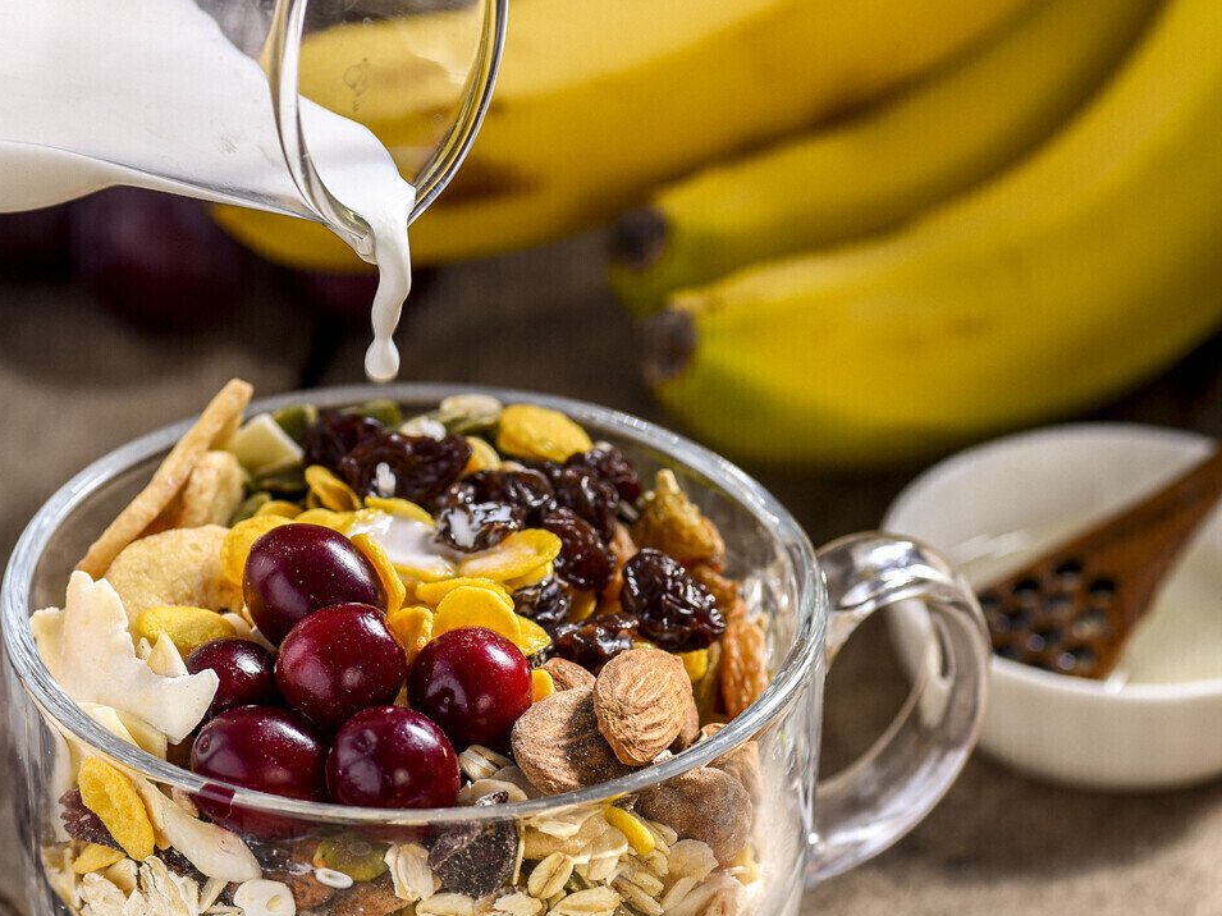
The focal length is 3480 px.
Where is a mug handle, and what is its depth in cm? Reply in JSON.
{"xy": [927, 710], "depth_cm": 49.6}
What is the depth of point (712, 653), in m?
0.461
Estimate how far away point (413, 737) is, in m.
0.422
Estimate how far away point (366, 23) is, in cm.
45.5
